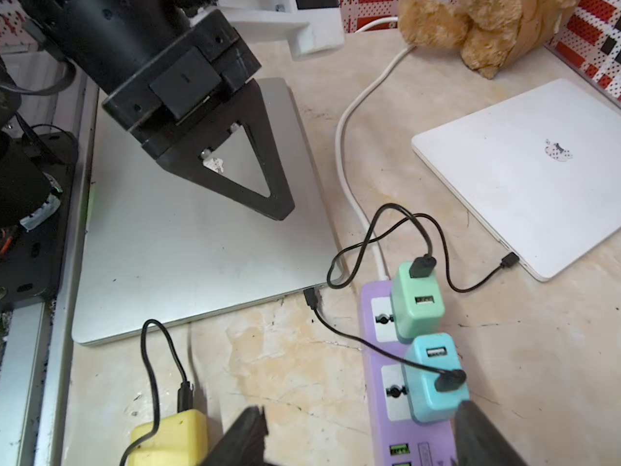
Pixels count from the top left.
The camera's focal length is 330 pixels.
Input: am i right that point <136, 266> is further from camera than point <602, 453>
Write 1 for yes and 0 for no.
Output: 1
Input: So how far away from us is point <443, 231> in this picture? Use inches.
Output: 12.9
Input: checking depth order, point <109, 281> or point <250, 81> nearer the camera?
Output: point <250, 81>
